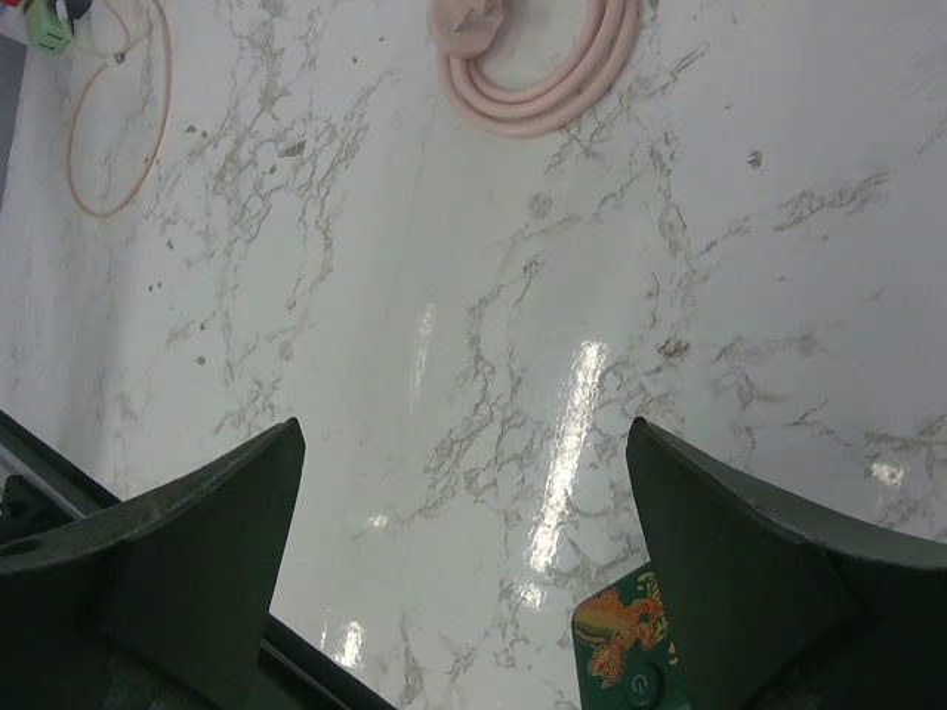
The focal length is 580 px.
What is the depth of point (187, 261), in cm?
44.4
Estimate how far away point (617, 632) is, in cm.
20.1
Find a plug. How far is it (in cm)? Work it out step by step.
Pixel: (462, 25)
Edge pixels: (429, 29), (497, 29)
Size in the image = 497 - 429 = 68 px
True size: about 3.4 cm
Depth = focal length * true size / size in the image = 580 * 3.4 / 68 = 29.0 cm
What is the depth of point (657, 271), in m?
0.25
